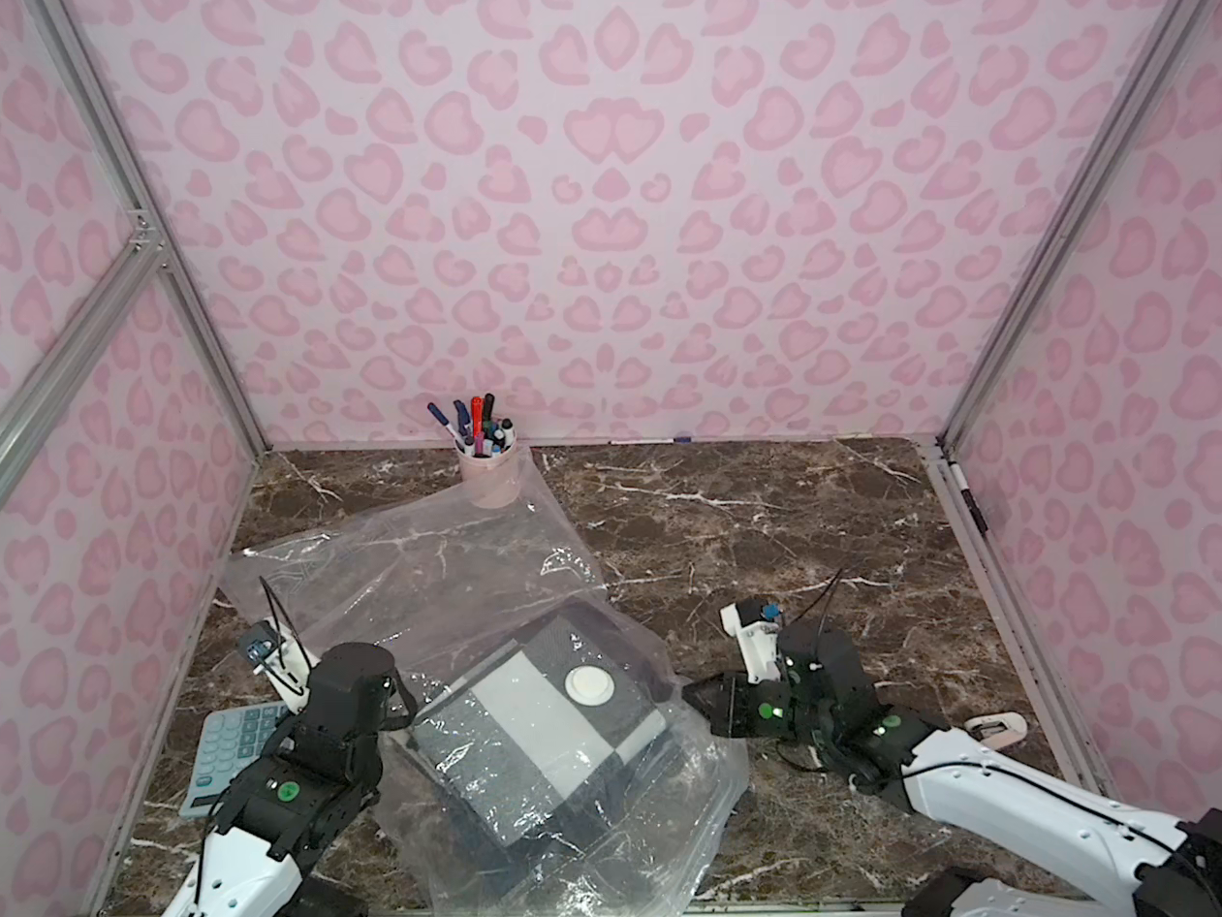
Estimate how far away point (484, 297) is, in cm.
106.4
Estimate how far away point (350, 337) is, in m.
1.111
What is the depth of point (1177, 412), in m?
0.835
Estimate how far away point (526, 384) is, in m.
1.185
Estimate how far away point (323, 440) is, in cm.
127.4
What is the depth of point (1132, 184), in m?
0.872
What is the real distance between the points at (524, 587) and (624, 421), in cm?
36.2
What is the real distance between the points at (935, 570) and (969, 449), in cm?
29.2
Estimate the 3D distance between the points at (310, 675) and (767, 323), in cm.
83.7
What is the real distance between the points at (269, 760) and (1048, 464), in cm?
107.4
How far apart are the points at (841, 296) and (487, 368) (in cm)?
54.6
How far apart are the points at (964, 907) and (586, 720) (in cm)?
38.5
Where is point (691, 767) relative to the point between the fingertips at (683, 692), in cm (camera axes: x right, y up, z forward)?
0.8, -8.4, -0.6
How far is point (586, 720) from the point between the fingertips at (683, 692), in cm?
12.1
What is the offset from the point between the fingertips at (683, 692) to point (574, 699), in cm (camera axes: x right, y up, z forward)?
-12.7, 0.3, -4.1
